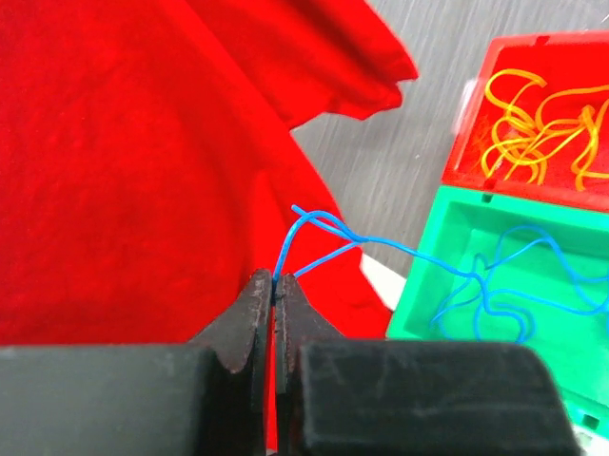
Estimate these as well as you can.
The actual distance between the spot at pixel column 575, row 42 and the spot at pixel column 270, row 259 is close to 29.9 cm.
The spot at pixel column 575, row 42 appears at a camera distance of 28.5 cm.
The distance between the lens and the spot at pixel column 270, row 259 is 42.0 cm.
